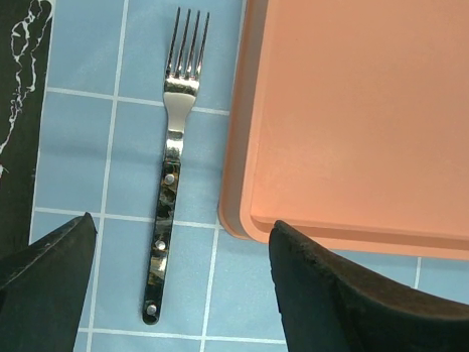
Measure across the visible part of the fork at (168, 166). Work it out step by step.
Physical size ≈ 19.0 cm
Edge pixels: (144, 322), (186, 51)
Size in pixels = √((186 − 144)² + (322 − 51)²) = 274 px
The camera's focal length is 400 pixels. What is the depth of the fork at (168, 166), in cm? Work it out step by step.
Distance from the camera = focal length × physical size / size in pixels = 400 × 19.0 / 274 = 27.7 cm
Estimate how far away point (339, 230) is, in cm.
27.7
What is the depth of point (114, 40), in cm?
26.7
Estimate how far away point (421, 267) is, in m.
0.304
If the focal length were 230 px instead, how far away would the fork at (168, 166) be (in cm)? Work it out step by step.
Distance from the camera = focal length × physical size / size in pixels = 230 × 19.0 / 274 = 15.9 cm
